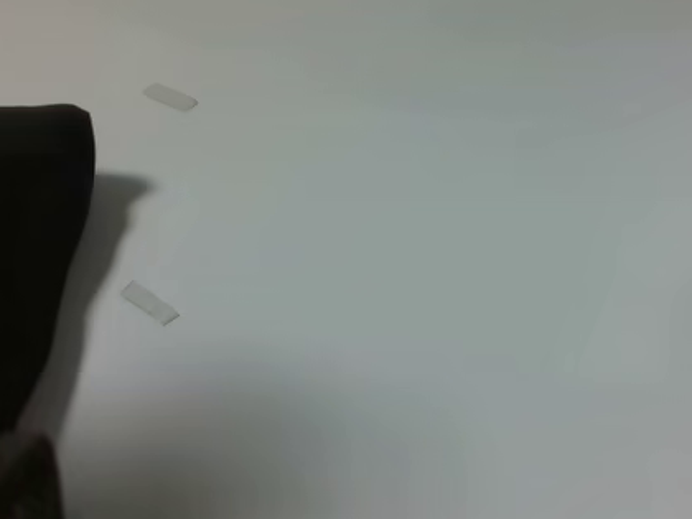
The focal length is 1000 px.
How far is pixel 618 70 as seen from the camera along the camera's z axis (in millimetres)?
594

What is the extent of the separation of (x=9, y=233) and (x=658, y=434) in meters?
0.30

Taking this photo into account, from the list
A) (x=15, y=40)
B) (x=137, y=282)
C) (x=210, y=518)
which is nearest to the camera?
(x=210, y=518)

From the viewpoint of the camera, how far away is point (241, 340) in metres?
0.46

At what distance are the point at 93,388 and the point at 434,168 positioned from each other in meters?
0.21

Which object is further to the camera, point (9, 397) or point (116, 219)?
point (116, 219)

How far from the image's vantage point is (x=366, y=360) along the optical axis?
0.46m

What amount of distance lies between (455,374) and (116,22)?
325 millimetres

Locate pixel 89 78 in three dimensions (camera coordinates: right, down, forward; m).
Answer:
(-0.147, -0.104, 0.590)

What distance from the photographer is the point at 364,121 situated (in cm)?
56.4

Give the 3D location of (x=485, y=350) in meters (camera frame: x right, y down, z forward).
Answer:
(0.064, 0.042, 0.458)

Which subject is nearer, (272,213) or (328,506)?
(328,506)

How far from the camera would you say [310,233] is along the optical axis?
1.662 feet

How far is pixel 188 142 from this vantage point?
1.813 feet

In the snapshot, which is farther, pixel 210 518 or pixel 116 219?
pixel 116 219

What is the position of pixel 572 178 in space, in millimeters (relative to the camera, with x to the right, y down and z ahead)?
(122, -43, 532)

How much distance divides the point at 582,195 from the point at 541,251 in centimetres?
4.8

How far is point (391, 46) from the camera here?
2.005 ft

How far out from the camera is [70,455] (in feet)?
1.39

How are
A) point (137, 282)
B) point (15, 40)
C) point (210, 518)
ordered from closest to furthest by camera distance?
point (210, 518)
point (137, 282)
point (15, 40)

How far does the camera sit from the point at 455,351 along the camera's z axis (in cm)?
45.8

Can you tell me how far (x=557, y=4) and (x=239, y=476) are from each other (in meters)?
0.38

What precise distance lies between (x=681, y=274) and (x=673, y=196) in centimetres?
5.5
